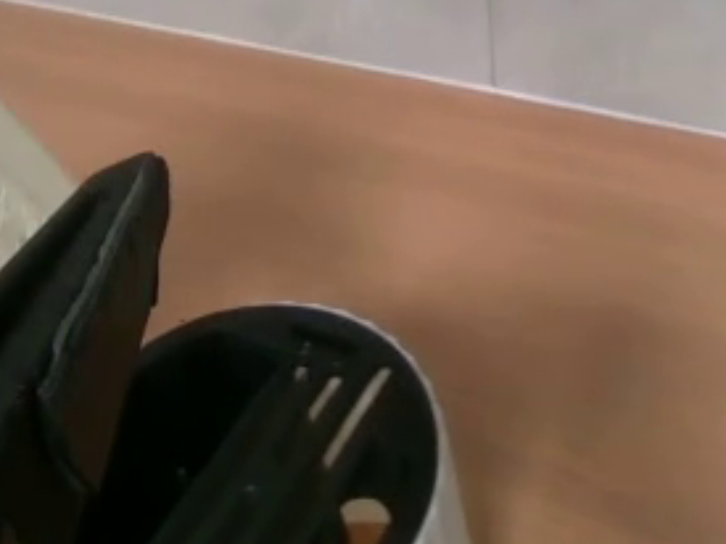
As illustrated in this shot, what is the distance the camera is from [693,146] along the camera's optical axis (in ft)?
2.228

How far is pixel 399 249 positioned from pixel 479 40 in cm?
23.6

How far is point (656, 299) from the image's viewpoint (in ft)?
1.907

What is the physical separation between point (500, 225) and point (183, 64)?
421 millimetres

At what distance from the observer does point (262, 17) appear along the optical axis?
882 millimetres

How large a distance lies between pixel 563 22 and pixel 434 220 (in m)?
0.209

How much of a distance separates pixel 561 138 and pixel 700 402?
28.0 cm

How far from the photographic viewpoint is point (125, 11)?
0.984m

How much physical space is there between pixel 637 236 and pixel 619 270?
3.7 centimetres

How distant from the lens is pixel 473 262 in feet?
2.083

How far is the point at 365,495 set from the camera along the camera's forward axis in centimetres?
29.4

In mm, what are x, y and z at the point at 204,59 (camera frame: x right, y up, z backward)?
(-165, 225, -904)

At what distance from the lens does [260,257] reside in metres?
0.674

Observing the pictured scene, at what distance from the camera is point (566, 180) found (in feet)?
2.230

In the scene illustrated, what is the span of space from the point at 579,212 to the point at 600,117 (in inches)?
4.92

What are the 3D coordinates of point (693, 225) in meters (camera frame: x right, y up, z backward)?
(0.245, 0.035, -0.621)

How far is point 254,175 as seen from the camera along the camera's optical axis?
74.8cm

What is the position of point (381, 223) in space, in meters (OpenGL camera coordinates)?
(0.016, 0.040, -0.681)
